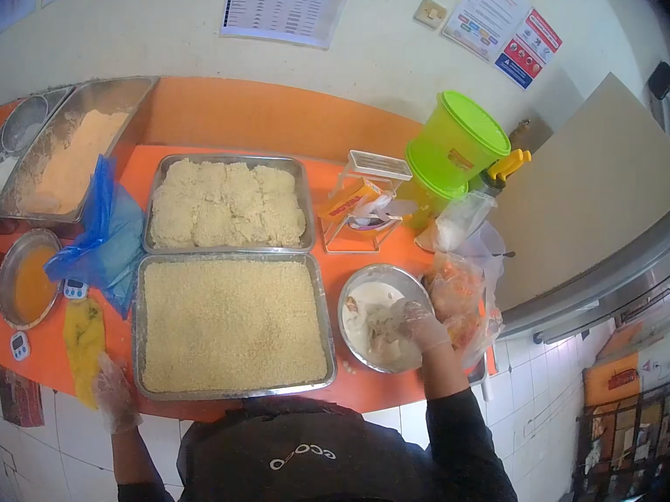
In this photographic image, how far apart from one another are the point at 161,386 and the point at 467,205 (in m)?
0.777

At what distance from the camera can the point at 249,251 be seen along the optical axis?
1.714ft

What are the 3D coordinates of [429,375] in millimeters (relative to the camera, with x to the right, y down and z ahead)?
(165, 214, 407)

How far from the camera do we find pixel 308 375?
46.4cm

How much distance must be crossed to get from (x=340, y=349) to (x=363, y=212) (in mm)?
283

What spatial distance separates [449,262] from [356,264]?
232mm

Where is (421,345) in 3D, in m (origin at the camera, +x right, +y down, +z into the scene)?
(0.151, 0.163, 0.425)

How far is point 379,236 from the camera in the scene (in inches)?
27.14

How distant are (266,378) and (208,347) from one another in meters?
0.124

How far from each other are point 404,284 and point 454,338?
6.92 inches

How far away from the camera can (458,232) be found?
0.686 metres

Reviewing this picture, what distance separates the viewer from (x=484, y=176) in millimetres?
646

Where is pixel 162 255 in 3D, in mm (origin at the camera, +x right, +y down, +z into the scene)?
(-344, 10, 457)

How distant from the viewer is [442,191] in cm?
62.3

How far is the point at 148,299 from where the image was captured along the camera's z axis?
430 millimetres

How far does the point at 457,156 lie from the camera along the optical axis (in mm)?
521

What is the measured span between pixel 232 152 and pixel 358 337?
53.7 cm

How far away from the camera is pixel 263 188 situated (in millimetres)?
622
